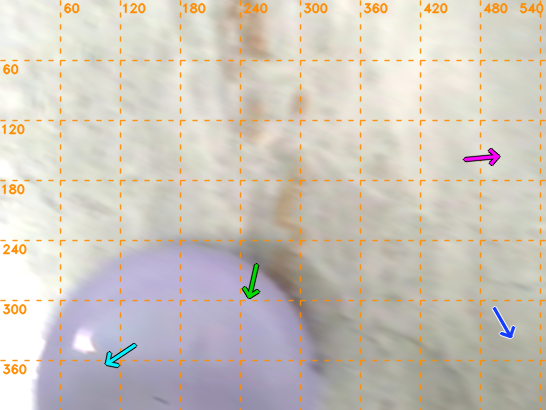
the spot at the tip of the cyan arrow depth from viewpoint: 12 centimeters
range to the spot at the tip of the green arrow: 12 centimeters
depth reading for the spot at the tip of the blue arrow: 13 centimeters
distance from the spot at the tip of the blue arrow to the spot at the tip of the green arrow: 5 centimeters
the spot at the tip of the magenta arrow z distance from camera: 13 centimeters
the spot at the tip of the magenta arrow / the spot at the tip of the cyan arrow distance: 8 centimeters
